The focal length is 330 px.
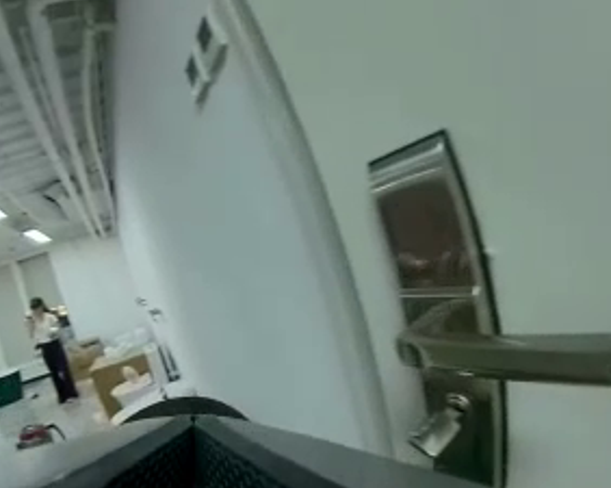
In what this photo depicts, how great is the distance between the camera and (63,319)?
362.6 cm

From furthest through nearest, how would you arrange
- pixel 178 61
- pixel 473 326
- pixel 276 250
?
1. pixel 178 61
2. pixel 276 250
3. pixel 473 326

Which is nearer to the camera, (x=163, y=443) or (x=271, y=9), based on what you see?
(x=163, y=443)

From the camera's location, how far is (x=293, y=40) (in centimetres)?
29.6

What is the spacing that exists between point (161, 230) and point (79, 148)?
1.35 m

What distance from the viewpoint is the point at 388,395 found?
1.097ft

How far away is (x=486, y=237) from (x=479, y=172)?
0.04 metres

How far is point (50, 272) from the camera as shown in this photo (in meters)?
3.57

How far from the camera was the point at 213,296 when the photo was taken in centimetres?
107.2

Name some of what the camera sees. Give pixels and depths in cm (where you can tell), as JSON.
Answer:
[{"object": "handle", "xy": [521, 352]}, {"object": "key", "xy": [438, 426], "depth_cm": 25.1}]

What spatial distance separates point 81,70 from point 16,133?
36.55 inches

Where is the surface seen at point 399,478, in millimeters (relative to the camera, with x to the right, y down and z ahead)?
(26, 56, 73)

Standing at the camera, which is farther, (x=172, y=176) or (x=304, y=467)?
(x=172, y=176)

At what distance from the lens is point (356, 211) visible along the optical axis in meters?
0.31

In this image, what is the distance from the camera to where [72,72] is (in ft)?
4.78

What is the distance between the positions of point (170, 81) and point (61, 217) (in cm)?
339.3

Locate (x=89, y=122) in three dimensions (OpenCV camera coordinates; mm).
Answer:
(-1317, -813, 1718)

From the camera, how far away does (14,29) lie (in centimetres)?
87.1
